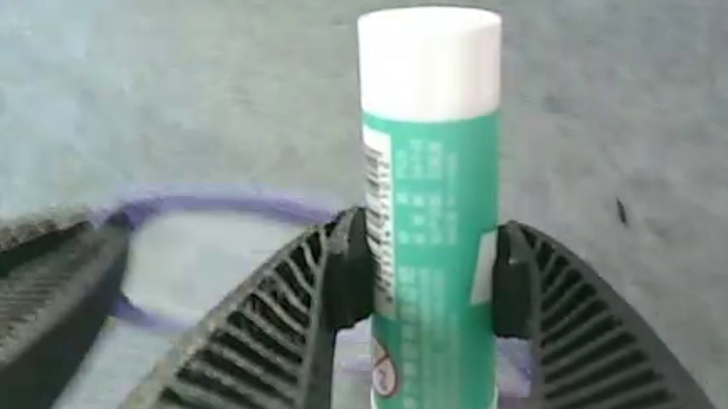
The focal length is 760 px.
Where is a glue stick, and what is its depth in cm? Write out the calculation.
Location: (428, 57)
Endpoints: (376, 262), (492, 262)
Apparent size = 492 - 376 = 116 px
Actual size ≈ 1.9 cm
Distance = focal length · actual size / apparent size = 760 · 1.9 / 116 = 12.4 cm
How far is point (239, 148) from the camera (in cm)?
50.0
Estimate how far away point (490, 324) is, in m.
0.13
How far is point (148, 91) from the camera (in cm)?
54.1
